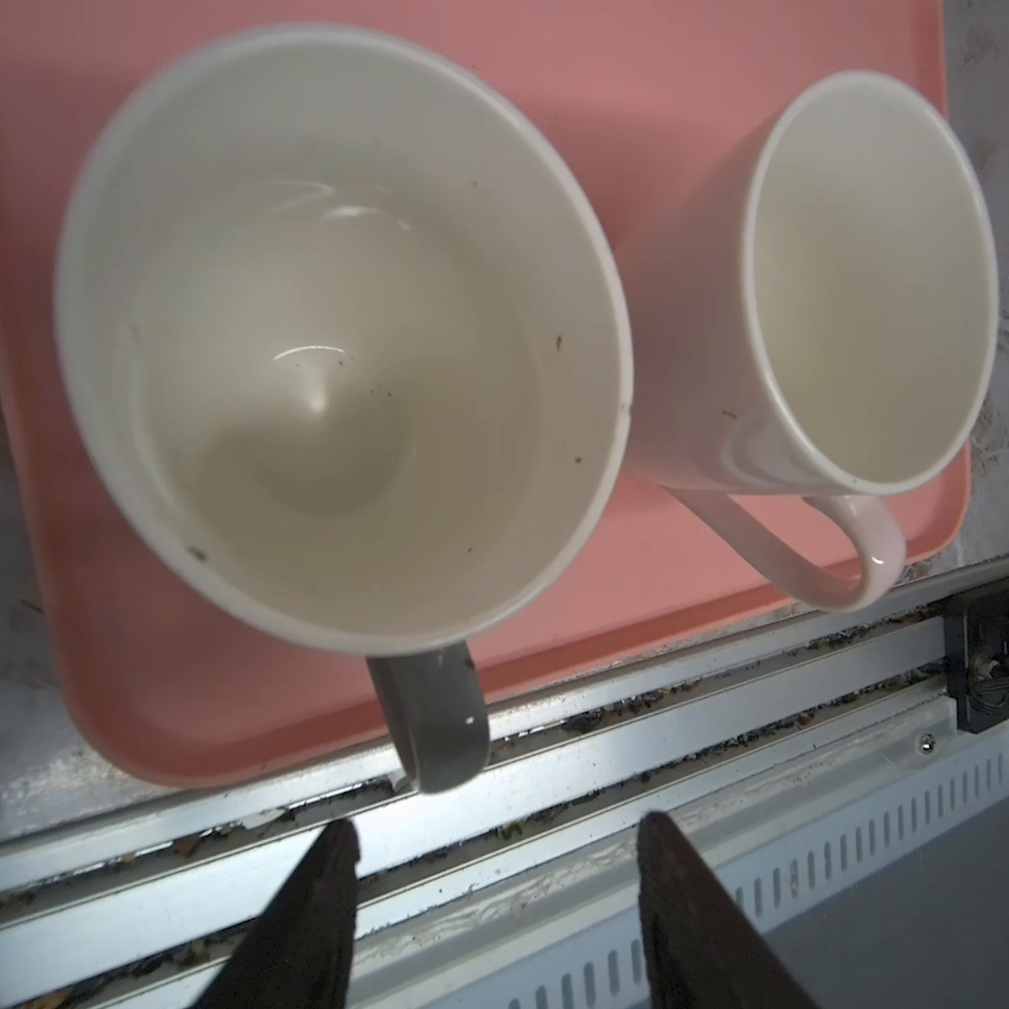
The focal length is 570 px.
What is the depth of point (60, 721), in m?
0.152
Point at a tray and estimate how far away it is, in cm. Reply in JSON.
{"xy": [615, 53], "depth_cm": 21.0}
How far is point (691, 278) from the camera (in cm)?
11.6
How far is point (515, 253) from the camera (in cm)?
10.3
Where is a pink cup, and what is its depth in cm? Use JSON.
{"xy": [868, 279], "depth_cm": 15.3}
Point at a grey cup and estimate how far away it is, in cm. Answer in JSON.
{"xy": [344, 340], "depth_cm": 15.1}
